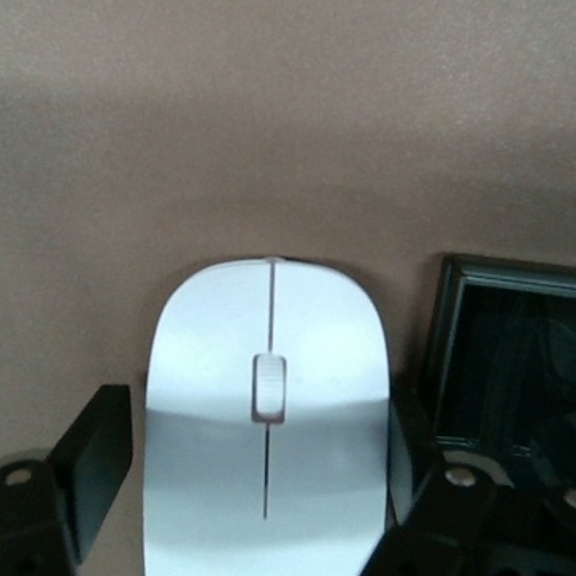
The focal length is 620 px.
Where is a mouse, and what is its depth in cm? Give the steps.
Location: (267, 383)
Endpoints: (146, 417), (387, 417)
Size in the image = 387 - 146 = 241 px
Real size: about 5.4 cm
Distance from the camera = focal length * real size / size in the image = 620 * 5.4 / 241 = 13.9 cm
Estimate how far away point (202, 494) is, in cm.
13.7
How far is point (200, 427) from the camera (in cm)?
13.6
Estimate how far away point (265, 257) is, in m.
0.151
